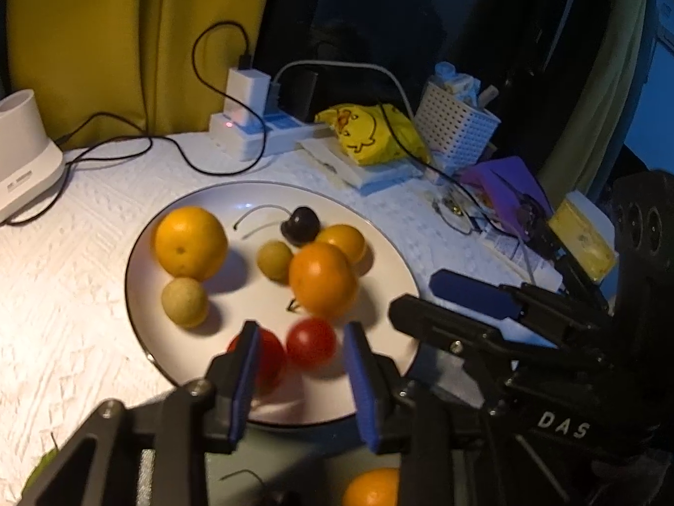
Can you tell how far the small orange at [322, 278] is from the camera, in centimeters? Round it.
15 centimeters

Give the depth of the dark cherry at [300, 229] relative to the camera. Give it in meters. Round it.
0.21 meters

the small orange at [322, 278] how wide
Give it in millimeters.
34 millimeters

